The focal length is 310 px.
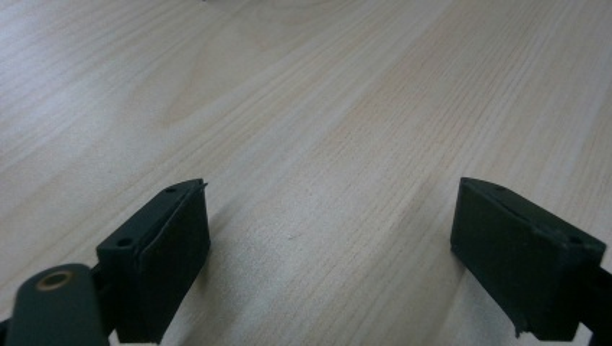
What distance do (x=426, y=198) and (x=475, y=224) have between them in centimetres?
3.3

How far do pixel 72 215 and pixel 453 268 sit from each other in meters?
0.128

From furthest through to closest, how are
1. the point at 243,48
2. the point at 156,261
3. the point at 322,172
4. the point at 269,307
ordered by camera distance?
1. the point at 243,48
2. the point at 322,172
3. the point at 269,307
4. the point at 156,261

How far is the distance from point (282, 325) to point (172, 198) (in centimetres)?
4.8

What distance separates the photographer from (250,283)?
0.313ft

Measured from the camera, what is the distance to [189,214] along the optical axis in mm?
78

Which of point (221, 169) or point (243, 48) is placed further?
point (243, 48)

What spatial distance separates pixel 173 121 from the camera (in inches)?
4.97

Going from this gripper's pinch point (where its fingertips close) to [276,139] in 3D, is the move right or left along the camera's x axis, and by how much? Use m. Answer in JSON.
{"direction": "left", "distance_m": 0.022}

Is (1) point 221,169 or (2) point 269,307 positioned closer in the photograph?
(2) point 269,307

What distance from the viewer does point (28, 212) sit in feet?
0.348

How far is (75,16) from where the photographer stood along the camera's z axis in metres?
0.159

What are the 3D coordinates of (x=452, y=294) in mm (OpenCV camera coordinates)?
(45, 37, 94)

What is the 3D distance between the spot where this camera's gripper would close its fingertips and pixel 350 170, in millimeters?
10

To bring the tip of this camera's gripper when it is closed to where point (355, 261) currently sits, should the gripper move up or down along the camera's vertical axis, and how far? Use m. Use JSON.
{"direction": "down", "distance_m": 0.022}

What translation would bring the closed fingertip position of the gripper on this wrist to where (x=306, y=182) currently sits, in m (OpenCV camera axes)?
(-0.010, -0.003, 0.001)

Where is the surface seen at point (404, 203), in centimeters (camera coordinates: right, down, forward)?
(3.5, 1.1, 10.9)

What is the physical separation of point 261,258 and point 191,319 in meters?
0.026

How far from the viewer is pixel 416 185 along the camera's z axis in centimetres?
11.3

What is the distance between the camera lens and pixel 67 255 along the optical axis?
0.099 meters

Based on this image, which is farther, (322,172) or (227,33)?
(227,33)

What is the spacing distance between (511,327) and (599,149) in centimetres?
8.3

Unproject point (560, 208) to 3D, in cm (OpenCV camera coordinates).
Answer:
(9.0, 1.3, 10.8)

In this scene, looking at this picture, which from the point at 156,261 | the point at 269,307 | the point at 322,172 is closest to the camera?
the point at 156,261

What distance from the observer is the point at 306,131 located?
0.125 m

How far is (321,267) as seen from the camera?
98mm

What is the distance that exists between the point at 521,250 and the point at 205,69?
13.4 centimetres
